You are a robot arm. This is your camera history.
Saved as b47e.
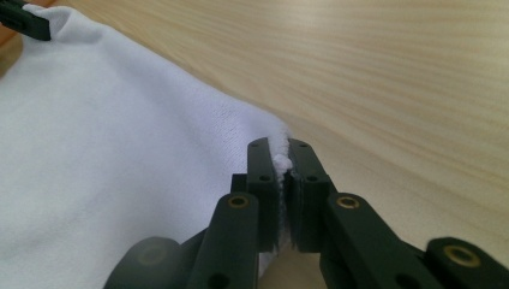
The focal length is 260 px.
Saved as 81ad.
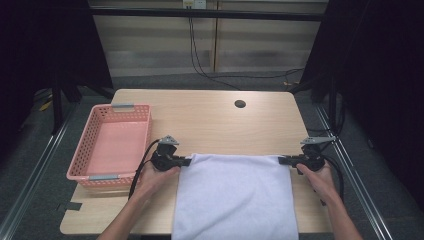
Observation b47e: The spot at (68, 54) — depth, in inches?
About 9.9in.
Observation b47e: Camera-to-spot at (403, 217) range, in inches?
About 4.5in.
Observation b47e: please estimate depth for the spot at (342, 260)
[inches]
About 2.6in.
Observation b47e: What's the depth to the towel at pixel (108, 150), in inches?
About 7.0in.
